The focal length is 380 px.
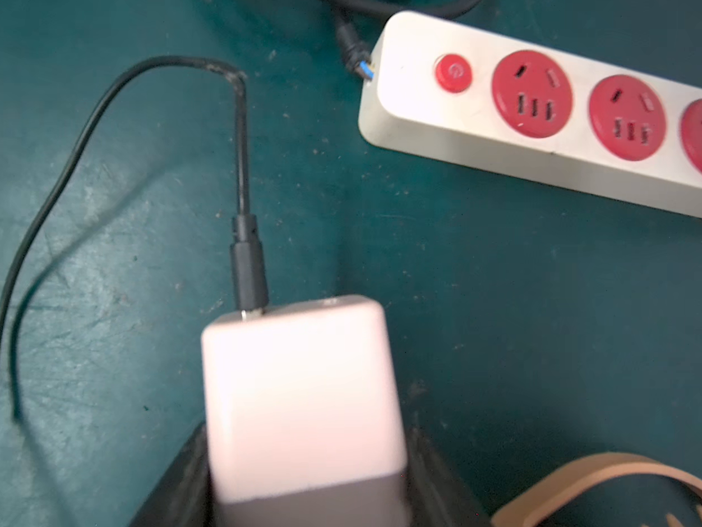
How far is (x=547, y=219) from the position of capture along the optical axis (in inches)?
8.09

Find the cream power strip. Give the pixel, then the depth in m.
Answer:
(567,137), 0.178 m

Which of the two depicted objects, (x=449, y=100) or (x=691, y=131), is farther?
(x=691, y=131)

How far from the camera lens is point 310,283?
16.8 centimetres

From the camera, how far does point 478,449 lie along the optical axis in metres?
0.18

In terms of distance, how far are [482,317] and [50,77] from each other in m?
0.22

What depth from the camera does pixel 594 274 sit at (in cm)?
20.9

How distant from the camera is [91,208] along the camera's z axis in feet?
0.48

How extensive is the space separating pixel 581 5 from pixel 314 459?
0.900 ft

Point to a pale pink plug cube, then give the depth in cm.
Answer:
(303,427), 8.1 cm

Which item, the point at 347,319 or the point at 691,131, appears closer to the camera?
the point at 347,319

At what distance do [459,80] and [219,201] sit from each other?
0.12m

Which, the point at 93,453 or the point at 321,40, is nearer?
the point at 93,453

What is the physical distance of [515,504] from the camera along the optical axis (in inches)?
7.06

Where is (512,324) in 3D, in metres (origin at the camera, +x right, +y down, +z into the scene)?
(0.074, 0.026, 0.193)

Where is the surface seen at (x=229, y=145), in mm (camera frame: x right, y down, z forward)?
(-56, -51, 165)

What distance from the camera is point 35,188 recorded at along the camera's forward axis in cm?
14.0

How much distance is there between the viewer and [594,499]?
0.634ft

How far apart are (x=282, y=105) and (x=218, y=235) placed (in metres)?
0.07
